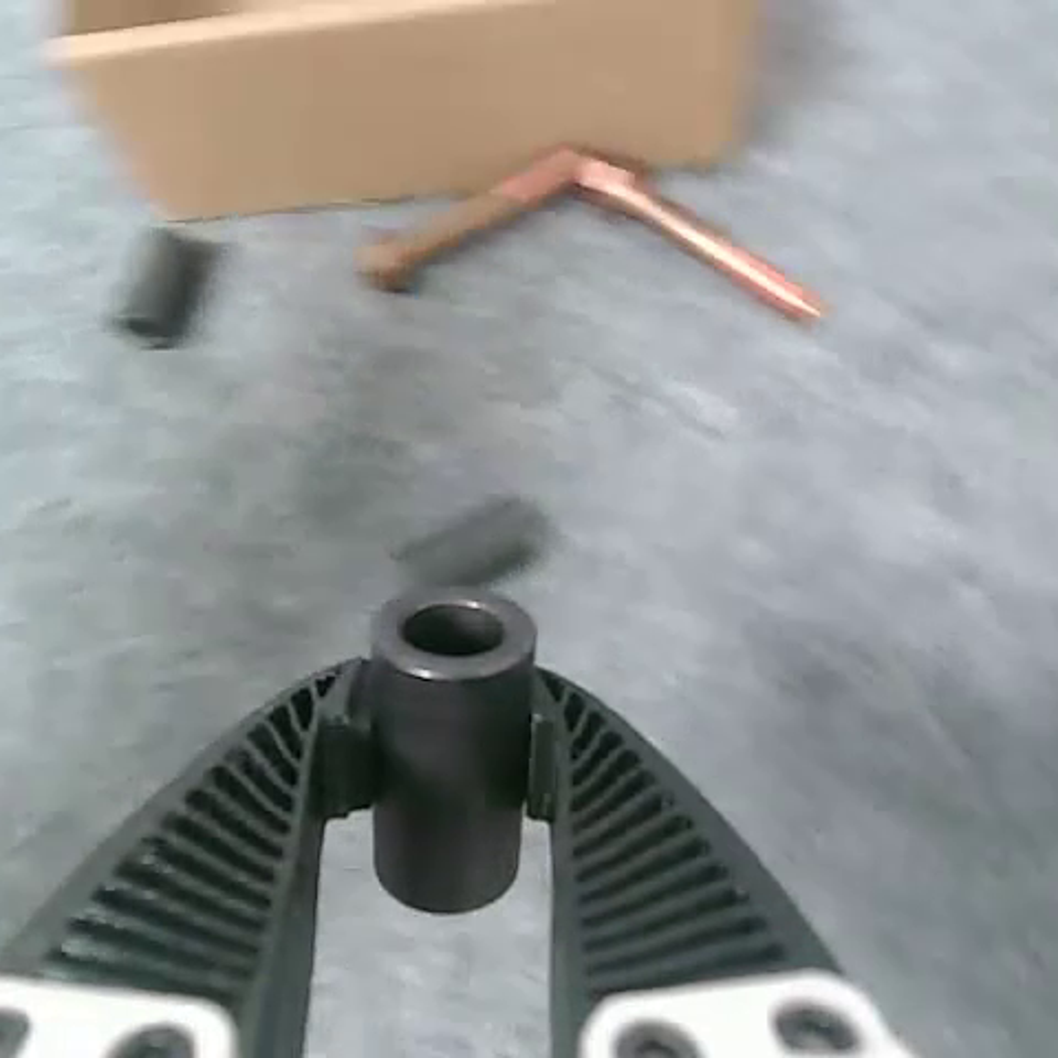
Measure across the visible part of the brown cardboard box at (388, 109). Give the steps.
Real size ~ 18.3 cm
Edges: (89, 109), (741, 109)
Size in the image = 741 - 89 = 652 px
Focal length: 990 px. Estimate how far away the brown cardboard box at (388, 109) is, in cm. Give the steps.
Distance from the camera = focal length * real size / size in the image = 990 * 18.3 / 652 = 27.8 cm
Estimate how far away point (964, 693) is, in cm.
23.1
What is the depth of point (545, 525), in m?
0.27
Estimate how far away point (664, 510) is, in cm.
26.1
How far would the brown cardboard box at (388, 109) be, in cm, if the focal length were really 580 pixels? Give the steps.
Distance from the camera = focal length * real size / size in the image = 580 * 18.3 / 652 = 16.3 cm
